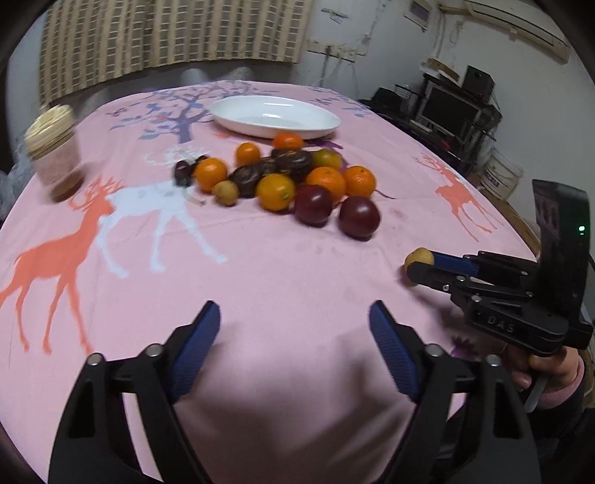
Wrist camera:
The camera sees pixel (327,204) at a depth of 211 mm.
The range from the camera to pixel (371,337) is 148 mm.
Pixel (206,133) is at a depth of 337 mm.
